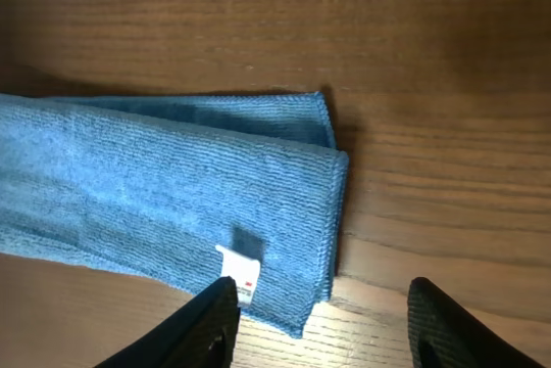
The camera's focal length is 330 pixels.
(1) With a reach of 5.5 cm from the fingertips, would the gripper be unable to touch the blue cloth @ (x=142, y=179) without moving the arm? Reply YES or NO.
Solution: YES.
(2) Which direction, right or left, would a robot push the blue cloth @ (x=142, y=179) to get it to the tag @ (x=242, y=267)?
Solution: Right.
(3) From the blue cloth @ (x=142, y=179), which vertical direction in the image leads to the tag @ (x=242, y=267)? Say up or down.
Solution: Down.
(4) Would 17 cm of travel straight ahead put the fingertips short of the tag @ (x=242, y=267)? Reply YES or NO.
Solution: NO.
